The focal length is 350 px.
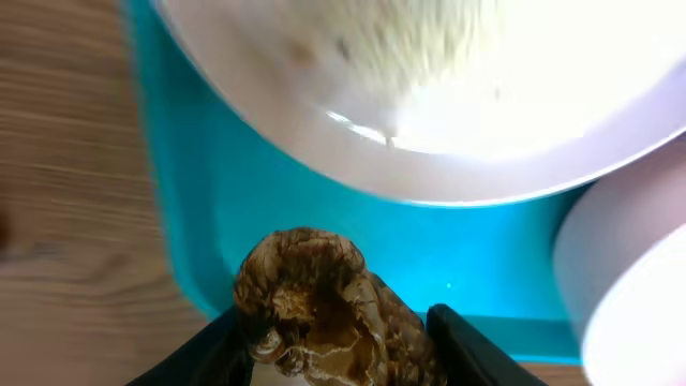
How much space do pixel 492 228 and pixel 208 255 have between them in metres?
0.125

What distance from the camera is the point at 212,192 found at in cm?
14.3

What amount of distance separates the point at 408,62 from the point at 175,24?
0.070 metres

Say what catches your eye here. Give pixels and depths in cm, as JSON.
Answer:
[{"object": "large pale plate", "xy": [429, 129], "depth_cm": 12.7}, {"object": "small white plate", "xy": [632, 290], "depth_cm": 10.7}, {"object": "teal tray", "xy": [269, 204], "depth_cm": 14.7}]

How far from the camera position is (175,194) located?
0.421 feet

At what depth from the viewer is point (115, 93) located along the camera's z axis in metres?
0.126

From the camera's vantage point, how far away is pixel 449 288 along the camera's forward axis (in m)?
0.170

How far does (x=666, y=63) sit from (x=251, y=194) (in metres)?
0.152

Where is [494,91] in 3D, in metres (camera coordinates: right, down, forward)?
(0.052, -0.035, 0.119)

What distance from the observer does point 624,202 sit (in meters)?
0.116

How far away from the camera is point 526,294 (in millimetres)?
171

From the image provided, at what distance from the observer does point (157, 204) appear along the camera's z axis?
151 mm

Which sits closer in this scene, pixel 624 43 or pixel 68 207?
pixel 624 43

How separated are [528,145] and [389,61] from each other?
0.195 feet

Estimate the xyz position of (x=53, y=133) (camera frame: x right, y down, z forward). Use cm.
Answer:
(-11.3, -2.4, 13.4)

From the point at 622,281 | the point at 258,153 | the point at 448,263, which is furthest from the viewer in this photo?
the point at 448,263

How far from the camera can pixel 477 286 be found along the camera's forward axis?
169mm

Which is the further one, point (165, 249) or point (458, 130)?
point (165, 249)
